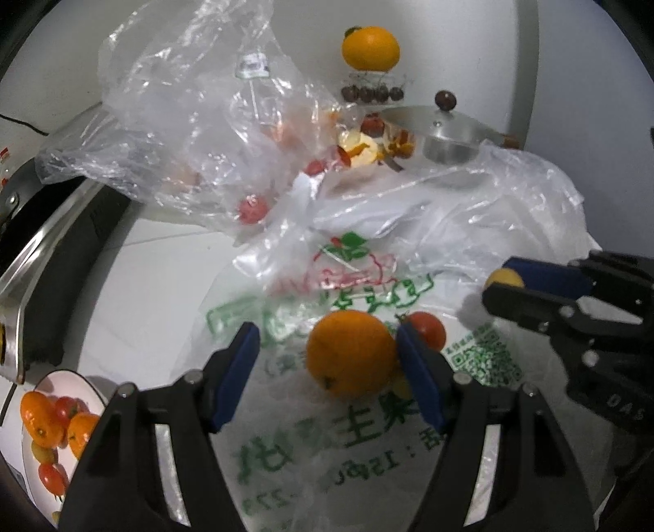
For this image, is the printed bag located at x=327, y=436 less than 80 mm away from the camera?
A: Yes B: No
B
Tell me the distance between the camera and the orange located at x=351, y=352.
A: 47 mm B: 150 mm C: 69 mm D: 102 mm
D
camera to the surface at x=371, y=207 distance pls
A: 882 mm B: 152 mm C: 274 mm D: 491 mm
B
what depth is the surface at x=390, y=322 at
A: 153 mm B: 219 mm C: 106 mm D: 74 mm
A
